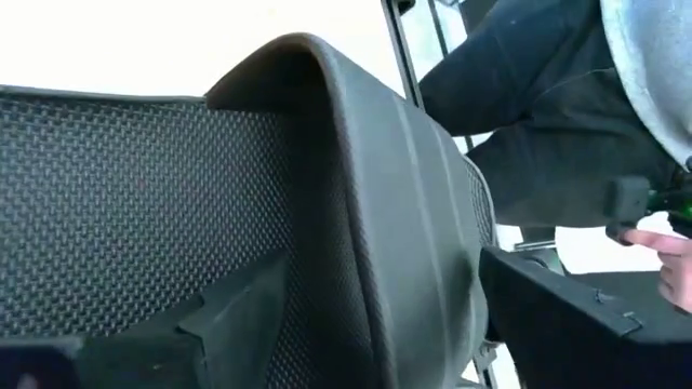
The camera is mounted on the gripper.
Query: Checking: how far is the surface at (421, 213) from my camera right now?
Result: Roughly 9.3 cm.
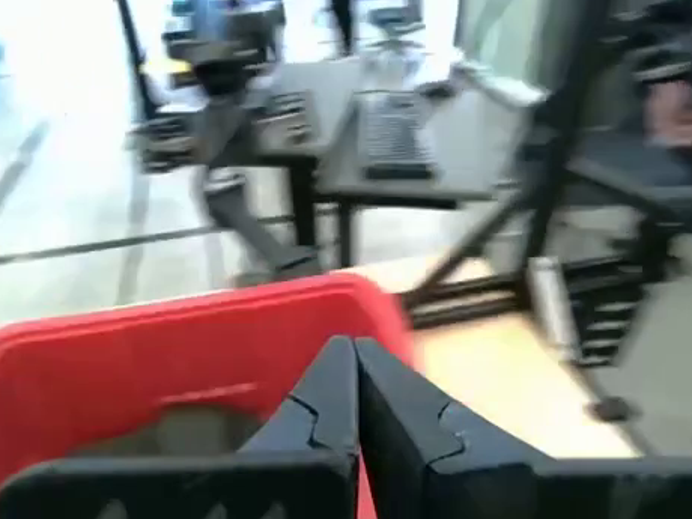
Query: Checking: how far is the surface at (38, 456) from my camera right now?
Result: Roughly 51.5 cm.
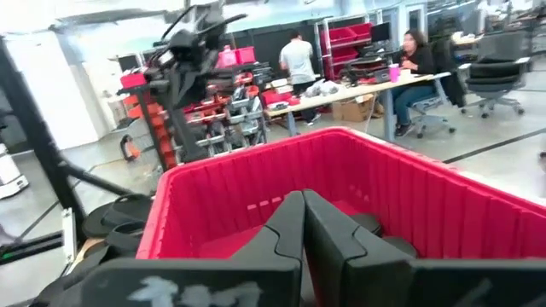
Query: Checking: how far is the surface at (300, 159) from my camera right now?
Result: Roughly 64.7 cm.
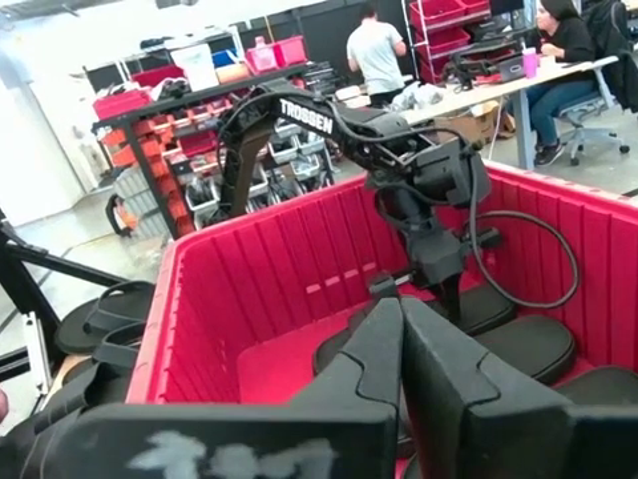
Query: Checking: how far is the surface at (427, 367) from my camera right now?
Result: Roughly 7.5 cm.
